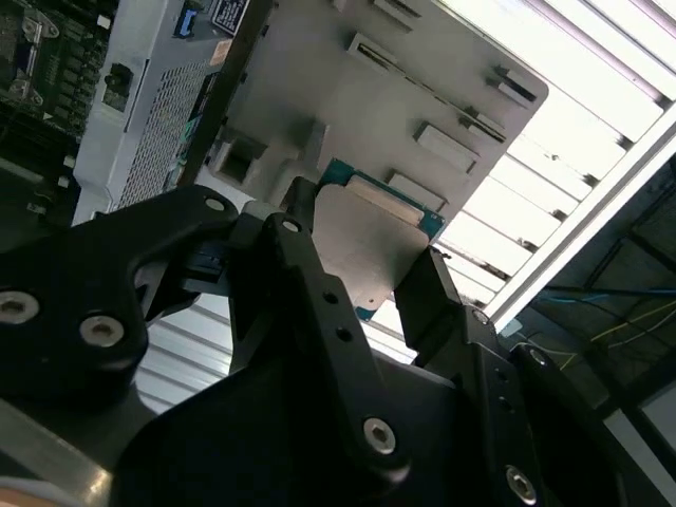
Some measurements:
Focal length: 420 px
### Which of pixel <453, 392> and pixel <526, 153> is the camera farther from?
Pixel <526, 153> is the more distant one.

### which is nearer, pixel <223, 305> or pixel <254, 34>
Pixel <254, 34> is closer to the camera.

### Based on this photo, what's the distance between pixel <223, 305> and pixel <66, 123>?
Around 219 mm.

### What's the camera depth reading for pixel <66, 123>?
I'd estimate 337 mm.

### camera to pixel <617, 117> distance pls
Around 347 mm.

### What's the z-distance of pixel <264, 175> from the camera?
The camera is 366 mm from pixel <264, 175>.

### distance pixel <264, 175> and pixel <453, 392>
Best guess: 306 mm.

